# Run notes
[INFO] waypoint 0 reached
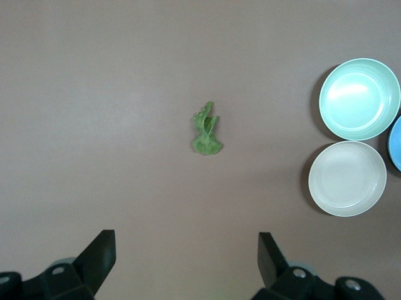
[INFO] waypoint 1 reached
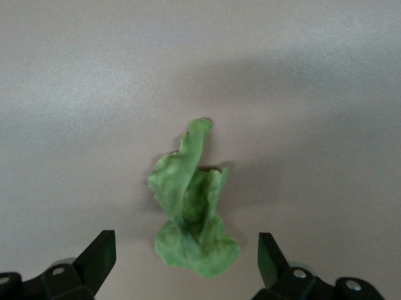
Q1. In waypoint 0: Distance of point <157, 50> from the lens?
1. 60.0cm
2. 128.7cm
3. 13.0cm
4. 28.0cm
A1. 1.

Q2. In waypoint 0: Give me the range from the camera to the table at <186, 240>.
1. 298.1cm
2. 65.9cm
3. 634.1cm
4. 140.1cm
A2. 2.

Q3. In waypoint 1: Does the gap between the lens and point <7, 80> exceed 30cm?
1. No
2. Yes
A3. 1.

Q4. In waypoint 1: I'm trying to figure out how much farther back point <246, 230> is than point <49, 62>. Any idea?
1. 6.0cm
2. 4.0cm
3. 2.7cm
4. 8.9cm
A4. 2.

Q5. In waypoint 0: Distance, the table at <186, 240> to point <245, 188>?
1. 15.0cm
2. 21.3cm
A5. 2.

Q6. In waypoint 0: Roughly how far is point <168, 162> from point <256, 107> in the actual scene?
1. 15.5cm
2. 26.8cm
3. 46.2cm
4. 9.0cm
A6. 2.

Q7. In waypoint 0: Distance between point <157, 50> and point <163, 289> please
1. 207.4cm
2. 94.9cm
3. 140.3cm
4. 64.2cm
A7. 4.

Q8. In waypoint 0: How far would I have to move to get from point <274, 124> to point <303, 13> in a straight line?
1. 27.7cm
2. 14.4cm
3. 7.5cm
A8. 1.

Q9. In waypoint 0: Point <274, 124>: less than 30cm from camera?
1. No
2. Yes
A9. 1.

